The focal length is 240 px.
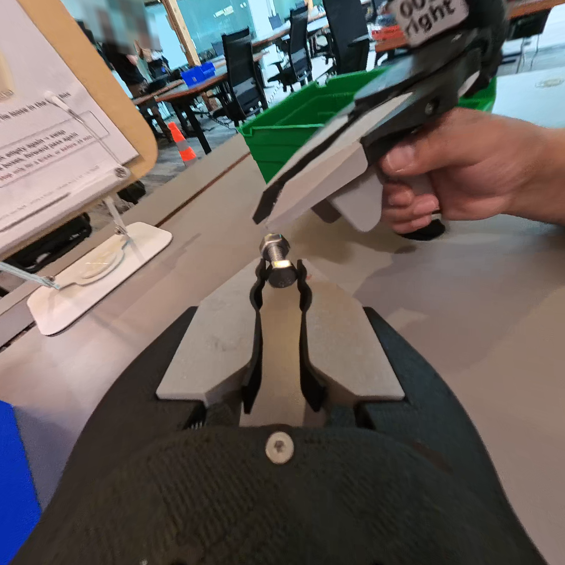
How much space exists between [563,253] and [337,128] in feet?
0.734

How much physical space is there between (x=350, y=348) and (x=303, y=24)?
4.273 metres

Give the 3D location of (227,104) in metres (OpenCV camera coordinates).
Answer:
(-0.598, -1.942, 2.584)

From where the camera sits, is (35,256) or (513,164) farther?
(35,256)

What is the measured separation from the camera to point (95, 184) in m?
0.277

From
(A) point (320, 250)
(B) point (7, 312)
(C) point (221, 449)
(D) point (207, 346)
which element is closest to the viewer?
(C) point (221, 449)

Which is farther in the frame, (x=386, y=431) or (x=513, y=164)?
(x=513, y=164)

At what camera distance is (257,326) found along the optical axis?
3.41 inches

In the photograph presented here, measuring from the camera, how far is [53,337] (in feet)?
1.051

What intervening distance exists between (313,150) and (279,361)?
16.9 cm

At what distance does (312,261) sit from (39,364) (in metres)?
0.358

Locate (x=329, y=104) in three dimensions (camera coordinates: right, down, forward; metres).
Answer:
(0.089, -0.340, 0.452)

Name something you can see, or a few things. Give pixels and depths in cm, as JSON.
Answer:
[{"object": "nut", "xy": [274, 243], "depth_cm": 13.9}, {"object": "green bin", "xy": [290, 128], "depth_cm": 30.7}, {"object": "steel bolt", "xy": [279, 276], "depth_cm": 12.9}]

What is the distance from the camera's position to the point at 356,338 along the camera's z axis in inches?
3.18

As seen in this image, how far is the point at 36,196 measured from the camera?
0.260m

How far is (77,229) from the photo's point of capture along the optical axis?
1.605 m

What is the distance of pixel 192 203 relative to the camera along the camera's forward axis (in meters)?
0.487

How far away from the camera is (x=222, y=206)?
0.442 metres
